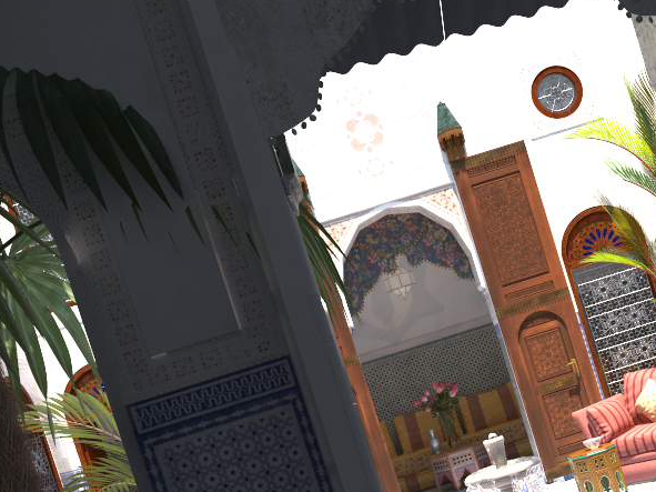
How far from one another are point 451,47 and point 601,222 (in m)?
1.71

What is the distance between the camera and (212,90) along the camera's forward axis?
285 centimetres

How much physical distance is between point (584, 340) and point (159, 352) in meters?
5.11

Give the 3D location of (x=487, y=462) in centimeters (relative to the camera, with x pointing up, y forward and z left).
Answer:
(-179, 797, -134)

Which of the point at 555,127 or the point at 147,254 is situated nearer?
the point at 147,254

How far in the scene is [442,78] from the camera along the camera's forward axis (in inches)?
299

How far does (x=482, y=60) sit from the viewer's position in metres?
7.60

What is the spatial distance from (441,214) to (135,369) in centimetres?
493

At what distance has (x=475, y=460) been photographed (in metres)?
7.87

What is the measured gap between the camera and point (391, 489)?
706cm

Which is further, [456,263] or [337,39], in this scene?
[456,263]

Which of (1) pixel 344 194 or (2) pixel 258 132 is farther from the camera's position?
(1) pixel 344 194

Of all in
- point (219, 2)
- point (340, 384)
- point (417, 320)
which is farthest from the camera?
point (417, 320)

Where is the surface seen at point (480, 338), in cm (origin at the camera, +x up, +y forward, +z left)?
(-89, 956, -150)

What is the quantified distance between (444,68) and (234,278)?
516 centimetres

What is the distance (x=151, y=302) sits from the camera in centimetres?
275

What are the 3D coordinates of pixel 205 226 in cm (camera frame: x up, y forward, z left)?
(5, 277, 33)

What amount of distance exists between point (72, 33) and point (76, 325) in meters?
1.65

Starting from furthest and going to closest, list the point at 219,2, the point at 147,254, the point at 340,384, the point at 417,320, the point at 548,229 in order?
1. the point at 417,320
2. the point at 548,229
3. the point at 147,254
4. the point at 219,2
5. the point at 340,384

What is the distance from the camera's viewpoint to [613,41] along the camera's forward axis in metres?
7.57

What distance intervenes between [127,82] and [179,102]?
147 millimetres

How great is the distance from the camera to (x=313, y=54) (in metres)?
2.54

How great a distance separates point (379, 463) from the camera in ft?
23.3
